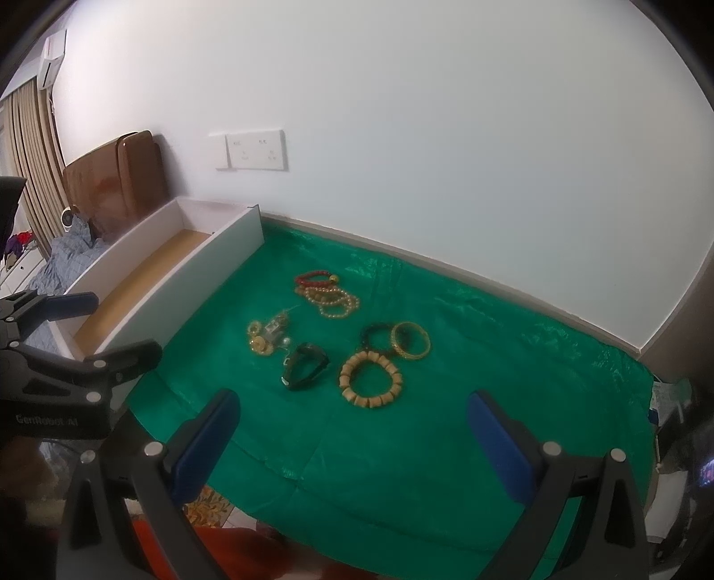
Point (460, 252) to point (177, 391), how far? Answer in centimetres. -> 53.1
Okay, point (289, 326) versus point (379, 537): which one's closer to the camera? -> point (379, 537)
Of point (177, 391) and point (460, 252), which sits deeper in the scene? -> point (460, 252)
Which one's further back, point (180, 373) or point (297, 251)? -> point (297, 251)
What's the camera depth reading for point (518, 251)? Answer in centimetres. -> 40.9
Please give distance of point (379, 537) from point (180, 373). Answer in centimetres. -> 36.7
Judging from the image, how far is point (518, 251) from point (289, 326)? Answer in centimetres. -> 41.5
